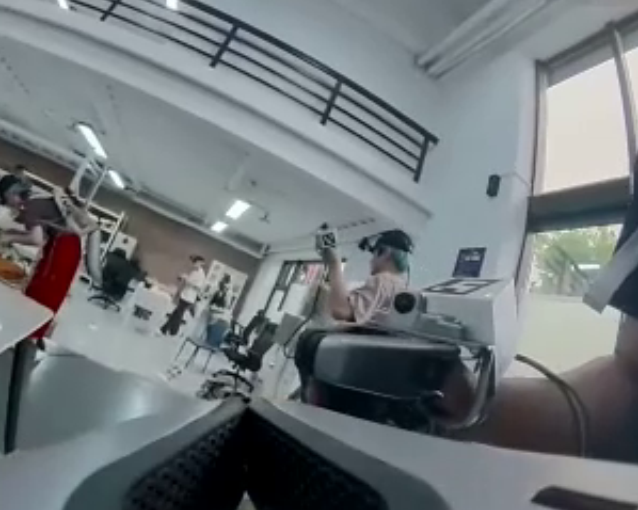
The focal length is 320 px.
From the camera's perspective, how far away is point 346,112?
3460 mm

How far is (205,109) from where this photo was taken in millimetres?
2608

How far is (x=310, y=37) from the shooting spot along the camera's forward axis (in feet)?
11.356

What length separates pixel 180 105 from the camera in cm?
251.1

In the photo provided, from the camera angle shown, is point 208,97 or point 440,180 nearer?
point 208,97

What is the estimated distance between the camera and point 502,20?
2.927 m

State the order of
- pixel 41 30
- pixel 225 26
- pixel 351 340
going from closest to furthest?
1. pixel 351 340
2. pixel 41 30
3. pixel 225 26

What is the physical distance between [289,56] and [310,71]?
29.4 centimetres

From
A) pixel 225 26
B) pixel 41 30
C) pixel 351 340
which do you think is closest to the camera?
pixel 351 340

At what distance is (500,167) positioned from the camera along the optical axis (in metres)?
2.881

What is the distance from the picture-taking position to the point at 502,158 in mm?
2896

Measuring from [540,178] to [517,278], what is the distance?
0.993 meters

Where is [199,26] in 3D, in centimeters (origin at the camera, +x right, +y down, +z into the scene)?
(-118.3, -249.7, 284.9)

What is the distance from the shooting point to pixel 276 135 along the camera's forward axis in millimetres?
2880

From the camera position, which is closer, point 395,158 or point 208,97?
point 208,97

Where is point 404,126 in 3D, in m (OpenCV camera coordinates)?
(1.082, -1.542, 3.834)

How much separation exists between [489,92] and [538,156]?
101.6 centimetres

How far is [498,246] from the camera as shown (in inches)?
102.58

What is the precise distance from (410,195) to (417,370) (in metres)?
3.400

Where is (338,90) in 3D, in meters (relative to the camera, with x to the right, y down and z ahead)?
(0.269, -1.824, 3.400)

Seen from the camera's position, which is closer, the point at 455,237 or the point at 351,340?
the point at 351,340

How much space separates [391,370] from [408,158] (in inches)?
155.66

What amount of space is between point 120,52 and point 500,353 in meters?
3.393
